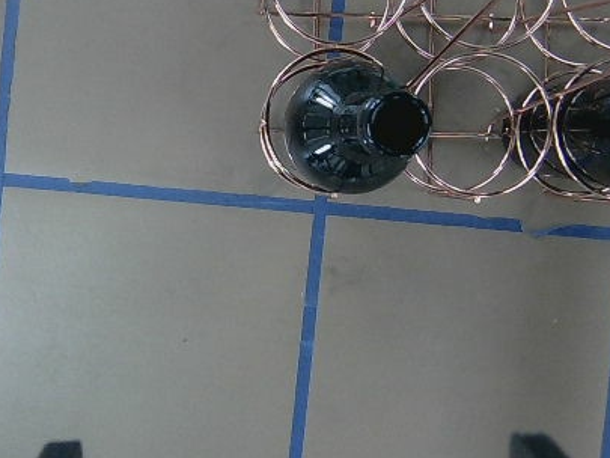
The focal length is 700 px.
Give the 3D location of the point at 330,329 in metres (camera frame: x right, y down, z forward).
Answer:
(0.019, 0.076, 0.535)

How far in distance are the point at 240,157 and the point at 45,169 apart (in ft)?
0.479

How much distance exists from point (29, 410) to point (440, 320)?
318 millimetres

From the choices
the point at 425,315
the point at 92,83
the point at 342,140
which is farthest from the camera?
the point at 425,315

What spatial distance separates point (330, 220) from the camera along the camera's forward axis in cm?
52.9

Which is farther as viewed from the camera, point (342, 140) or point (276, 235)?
point (276, 235)

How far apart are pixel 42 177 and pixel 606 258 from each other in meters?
0.431

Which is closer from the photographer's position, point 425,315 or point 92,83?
point 92,83

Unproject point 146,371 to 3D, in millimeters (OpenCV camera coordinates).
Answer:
(-119, 108, 524)

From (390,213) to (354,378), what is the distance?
5.06 inches

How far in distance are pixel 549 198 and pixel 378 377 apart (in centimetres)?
18.7

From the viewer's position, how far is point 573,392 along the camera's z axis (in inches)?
21.91

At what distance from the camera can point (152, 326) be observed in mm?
522

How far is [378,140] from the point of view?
0.275m

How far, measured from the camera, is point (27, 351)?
0.514m

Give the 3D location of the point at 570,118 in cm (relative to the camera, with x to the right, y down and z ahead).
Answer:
(15.4, -6.5, 41.6)

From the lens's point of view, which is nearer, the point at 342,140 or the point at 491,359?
the point at 342,140

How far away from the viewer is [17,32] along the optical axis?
0.496 metres

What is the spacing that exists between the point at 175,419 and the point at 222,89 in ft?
0.826

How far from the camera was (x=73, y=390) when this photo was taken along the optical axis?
52.0 centimetres

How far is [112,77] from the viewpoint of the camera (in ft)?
1.658

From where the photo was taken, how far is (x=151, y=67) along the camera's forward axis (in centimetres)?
50.8

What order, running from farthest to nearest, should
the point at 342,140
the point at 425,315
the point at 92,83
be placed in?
the point at 425,315
the point at 92,83
the point at 342,140
